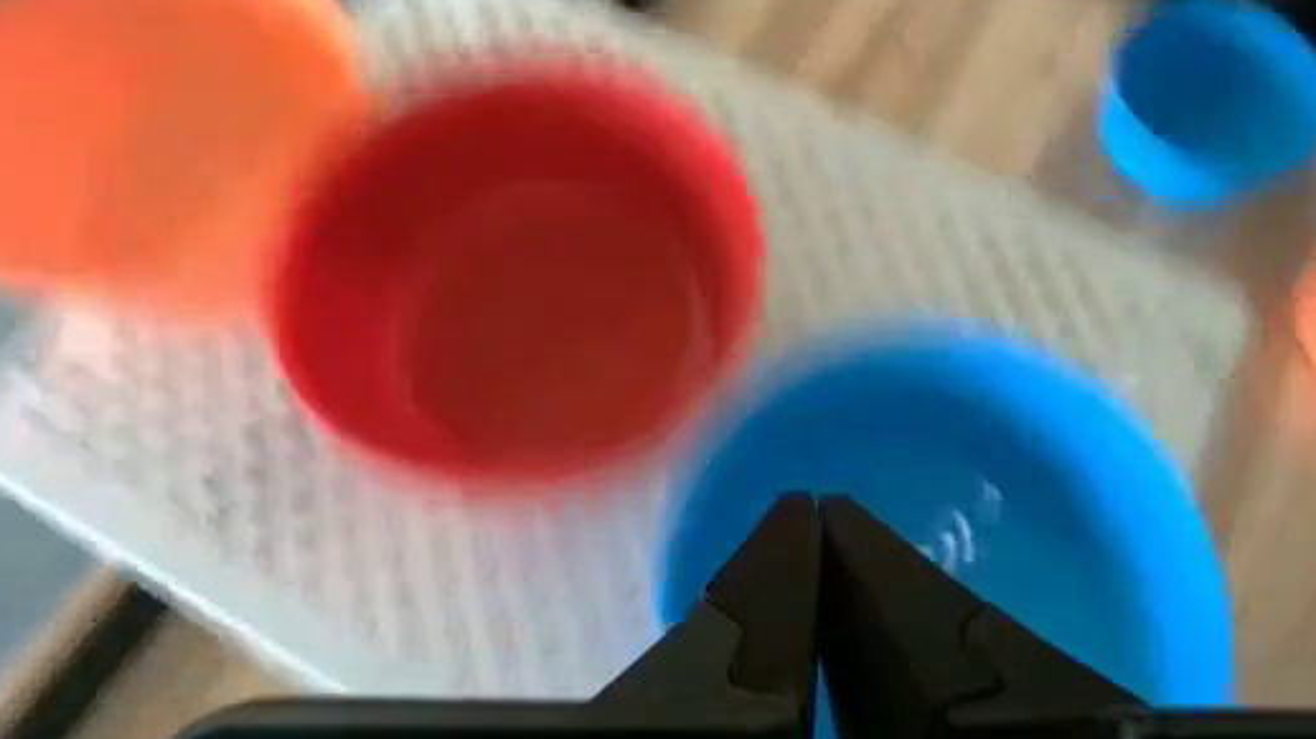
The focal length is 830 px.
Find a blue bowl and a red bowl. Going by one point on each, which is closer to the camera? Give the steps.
Blue bowl: at (1218, 110), depth ≈ 45.6 cm
Red bowl: at (519, 283), depth ≈ 25.0 cm
Compare the depths: 25.0 < 45.6
Answer: red bowl
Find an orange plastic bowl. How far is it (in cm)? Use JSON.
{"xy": [151, 85], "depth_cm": 24.7}
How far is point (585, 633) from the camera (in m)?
0.215
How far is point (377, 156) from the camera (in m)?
0.222
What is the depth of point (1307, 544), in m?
0.397
